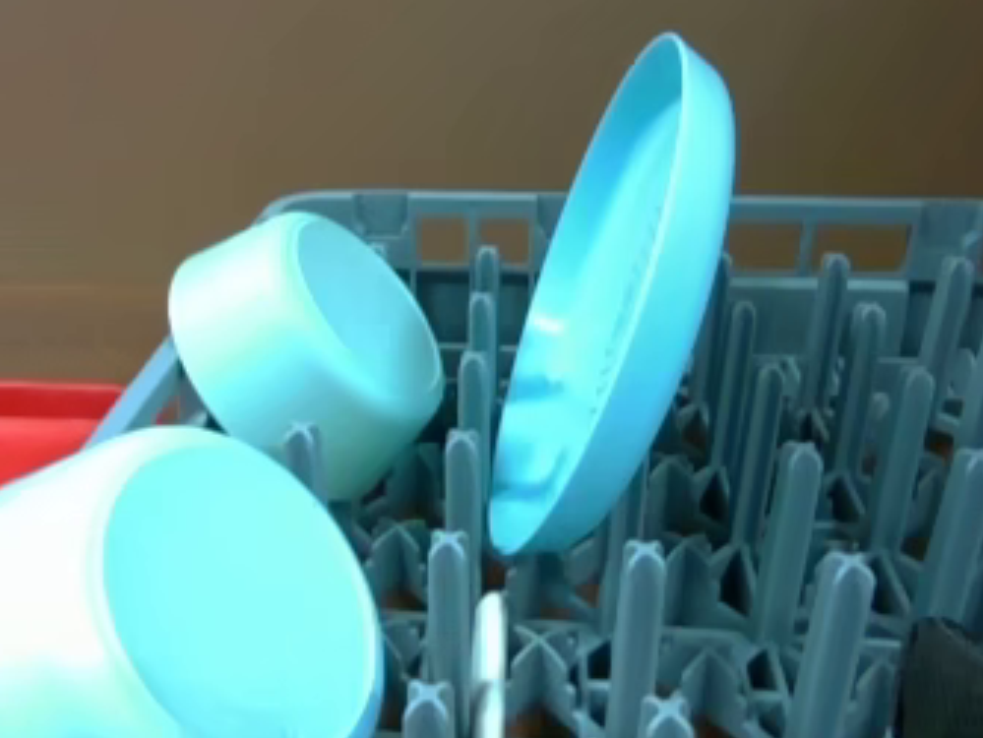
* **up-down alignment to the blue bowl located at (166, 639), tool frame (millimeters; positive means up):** -80
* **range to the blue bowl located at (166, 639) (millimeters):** 207
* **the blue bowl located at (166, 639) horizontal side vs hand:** left
